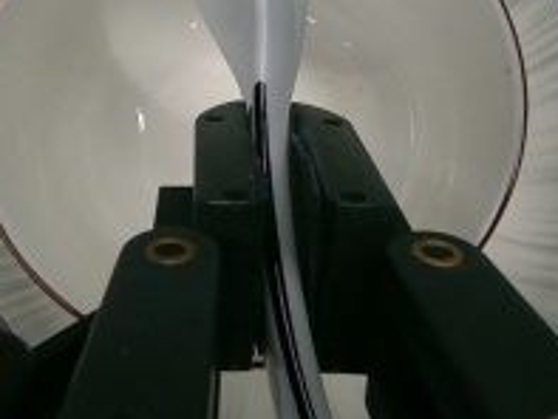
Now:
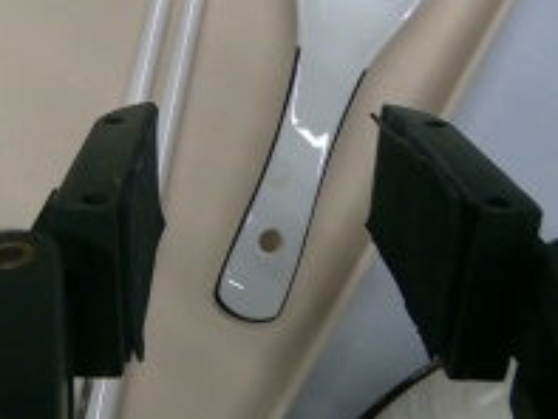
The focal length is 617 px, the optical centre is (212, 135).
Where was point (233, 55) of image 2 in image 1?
out of view
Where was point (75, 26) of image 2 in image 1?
out of view
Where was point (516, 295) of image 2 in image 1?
on the gripper
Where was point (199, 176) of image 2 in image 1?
out of view
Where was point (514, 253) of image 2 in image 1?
on the gripper
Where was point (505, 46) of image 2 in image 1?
out of view
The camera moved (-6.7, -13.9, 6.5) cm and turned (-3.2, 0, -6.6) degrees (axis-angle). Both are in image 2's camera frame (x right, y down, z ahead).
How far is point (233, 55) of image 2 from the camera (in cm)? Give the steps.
Same point in image 1: out of view, so can't triangulate
Depth ≈ 17.1 cm
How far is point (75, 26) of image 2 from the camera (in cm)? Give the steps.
Same point in image 1: out of view, so can't triangulate
Depth ≈ 17.2 cm
